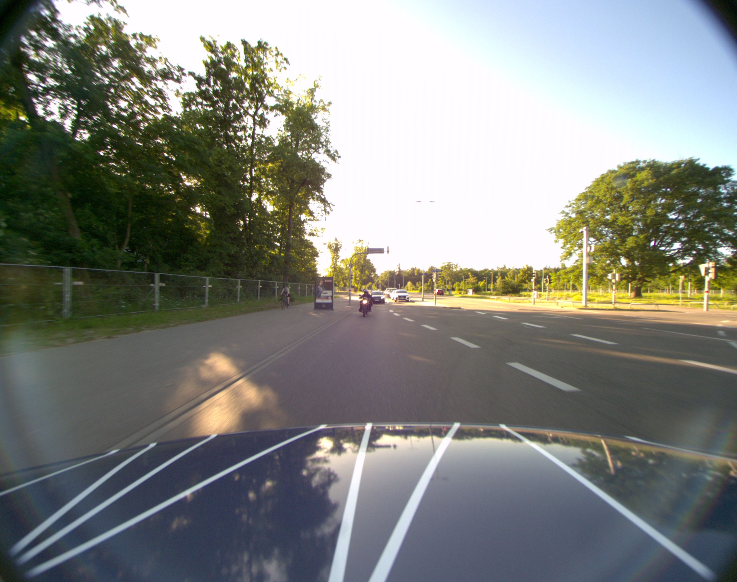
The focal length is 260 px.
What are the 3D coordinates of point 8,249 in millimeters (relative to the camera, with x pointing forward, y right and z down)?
(8590, -11986, -1475)

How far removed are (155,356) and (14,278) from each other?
24.8 ft

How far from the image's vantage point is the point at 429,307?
71.1 ft

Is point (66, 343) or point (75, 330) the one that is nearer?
point (66, 343)

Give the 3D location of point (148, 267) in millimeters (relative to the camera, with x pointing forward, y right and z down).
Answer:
(17128, -14645, -1766)

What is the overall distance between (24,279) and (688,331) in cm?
2262

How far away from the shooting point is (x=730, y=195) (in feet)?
98.8

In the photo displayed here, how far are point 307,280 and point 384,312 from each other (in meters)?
23.4

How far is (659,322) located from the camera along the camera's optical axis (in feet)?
38.6

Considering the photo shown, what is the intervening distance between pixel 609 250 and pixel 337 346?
42.8m

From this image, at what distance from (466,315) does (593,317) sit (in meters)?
6.51

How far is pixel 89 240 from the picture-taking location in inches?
525

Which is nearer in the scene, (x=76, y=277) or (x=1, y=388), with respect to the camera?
(x=1, y=388)

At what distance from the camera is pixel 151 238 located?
1878 cm

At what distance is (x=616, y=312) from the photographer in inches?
640

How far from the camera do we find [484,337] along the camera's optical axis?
8718 mm

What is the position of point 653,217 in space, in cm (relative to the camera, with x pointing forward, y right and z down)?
(3084, 3384, -908)

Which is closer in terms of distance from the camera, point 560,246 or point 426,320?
point 426,320

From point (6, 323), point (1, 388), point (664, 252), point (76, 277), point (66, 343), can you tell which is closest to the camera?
point (1, 388)

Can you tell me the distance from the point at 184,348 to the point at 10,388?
290 centimetres

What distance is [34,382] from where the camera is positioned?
4.45 meters

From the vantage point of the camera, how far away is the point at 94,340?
293 inches

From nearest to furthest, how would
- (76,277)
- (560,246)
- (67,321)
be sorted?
(67,321) < (76,277) < (560,246)
